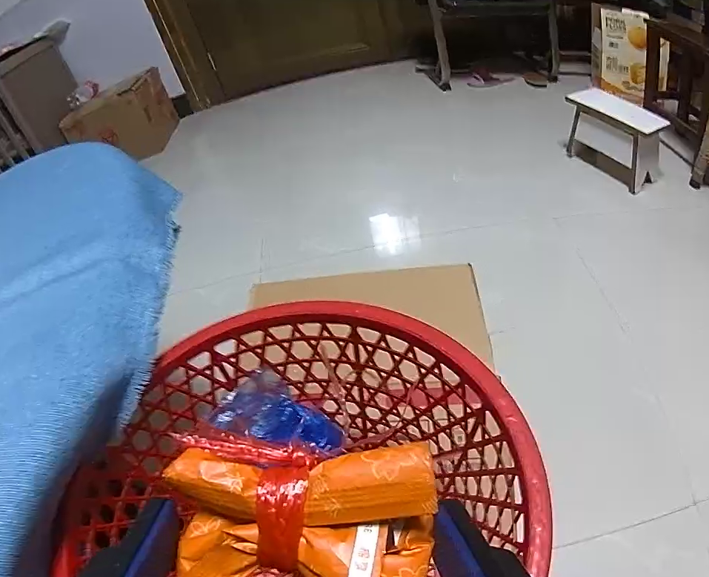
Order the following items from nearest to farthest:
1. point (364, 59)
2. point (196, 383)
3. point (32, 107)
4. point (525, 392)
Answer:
point (196, 383)
point (525, 392)
point (32, 107)
point (364, 59)

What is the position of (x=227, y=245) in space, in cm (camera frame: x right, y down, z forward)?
(-37.3, -13.5, 132.9)

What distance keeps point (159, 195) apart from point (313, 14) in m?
2.26

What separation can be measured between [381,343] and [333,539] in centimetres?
15.2

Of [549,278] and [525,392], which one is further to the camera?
[549,278]

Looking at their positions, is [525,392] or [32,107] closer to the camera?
[525,392]

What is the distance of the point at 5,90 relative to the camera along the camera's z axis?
1.44m

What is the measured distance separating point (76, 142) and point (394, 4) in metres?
1.77

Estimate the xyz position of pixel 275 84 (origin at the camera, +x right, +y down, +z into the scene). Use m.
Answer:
(-0.406, -1.170, 2.379)

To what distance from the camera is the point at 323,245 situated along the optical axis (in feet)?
4.03

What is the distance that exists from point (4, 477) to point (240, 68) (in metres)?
2.55

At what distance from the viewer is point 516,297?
38.60 inches

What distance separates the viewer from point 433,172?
1.41 m

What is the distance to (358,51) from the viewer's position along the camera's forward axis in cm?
230.0

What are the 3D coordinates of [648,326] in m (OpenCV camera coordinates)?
(0.655, 0.048, 0.860)

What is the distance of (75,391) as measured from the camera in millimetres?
188

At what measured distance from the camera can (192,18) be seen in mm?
2027

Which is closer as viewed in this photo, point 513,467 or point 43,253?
point 513,467

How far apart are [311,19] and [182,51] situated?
2.287 ft

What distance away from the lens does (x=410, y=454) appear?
0.11 meters

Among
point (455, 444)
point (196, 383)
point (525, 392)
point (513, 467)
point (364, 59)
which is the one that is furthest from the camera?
point (364, 59)

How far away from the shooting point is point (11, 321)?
0.24 metres

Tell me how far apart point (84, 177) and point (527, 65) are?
230.9 cm
